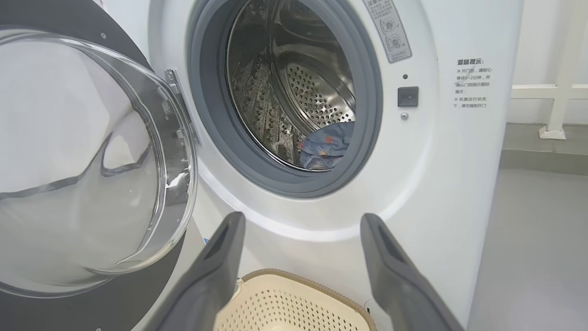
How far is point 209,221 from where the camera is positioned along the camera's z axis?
65.7 centimetres

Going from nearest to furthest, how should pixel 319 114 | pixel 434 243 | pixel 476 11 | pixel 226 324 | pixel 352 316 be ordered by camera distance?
pixel 476 11, pixel 434 243, pixel 352 316, pixel 226 324, pixel 319 114

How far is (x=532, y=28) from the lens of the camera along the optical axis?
1.001 m

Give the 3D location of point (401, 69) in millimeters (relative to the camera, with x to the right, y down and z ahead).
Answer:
(116, -103, 330)

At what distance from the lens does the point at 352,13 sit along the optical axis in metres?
0.332

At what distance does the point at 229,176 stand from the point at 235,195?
0.135ft

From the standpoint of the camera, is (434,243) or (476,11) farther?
(434,243)

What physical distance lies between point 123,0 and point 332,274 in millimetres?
571

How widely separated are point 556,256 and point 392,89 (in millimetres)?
647

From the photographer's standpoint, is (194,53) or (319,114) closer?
(194,53)

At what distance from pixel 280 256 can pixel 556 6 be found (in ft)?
3.829

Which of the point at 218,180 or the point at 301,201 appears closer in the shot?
the point at 301,201

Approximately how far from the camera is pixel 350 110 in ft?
2.507

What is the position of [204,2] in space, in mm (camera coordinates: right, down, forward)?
(-125, -225, 427)

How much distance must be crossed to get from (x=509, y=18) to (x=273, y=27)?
62.9 centimetres

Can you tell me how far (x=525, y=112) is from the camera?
3.600 feet

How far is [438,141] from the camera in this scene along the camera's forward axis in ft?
1.052

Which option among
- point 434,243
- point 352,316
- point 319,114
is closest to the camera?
point 434,243

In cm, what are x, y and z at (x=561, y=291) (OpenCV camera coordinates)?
(55.1, 25.6, 55.9)

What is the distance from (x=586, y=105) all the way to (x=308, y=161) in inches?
43.57

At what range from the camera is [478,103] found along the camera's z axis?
0.286 metres

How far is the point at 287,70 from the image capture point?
32.62 inches

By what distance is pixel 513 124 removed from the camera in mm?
1132
